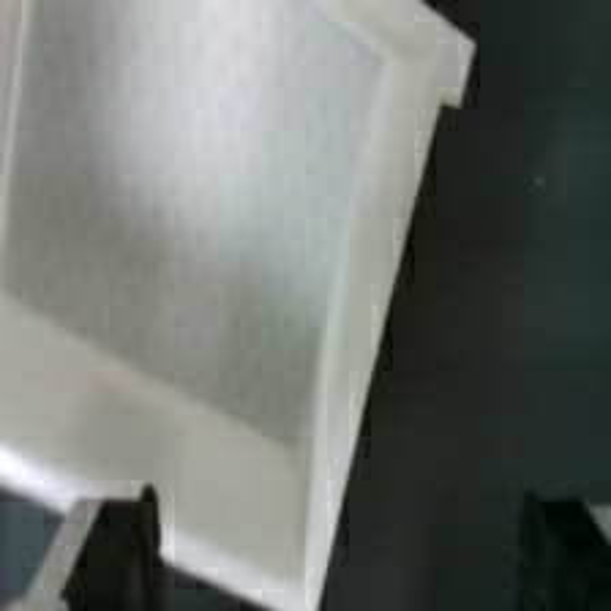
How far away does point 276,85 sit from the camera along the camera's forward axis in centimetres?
12.7

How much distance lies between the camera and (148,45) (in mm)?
122

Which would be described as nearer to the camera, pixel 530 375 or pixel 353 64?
pixel 353 64

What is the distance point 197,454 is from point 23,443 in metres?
0.043

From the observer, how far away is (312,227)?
0.441 ft

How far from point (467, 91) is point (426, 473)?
0.074 metres

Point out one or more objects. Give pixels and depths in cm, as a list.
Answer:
- tray (192, 246): 13.2 cm

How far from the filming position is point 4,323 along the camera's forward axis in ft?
0.421

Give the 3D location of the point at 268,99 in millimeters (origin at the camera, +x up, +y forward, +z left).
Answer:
(33, 127, 12)

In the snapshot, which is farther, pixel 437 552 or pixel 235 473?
pixel 437 552

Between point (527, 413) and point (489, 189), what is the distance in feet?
0.159

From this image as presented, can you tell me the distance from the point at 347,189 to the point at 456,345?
4.9 cm

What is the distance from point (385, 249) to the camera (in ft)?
0.321

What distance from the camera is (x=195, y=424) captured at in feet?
0.446

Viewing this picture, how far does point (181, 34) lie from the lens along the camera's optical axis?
12.3 cm

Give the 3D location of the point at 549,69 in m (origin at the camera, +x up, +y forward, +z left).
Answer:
(0.040, 0.134, -0.074)

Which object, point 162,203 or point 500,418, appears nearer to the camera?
point 162,203

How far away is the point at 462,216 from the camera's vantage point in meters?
0.140
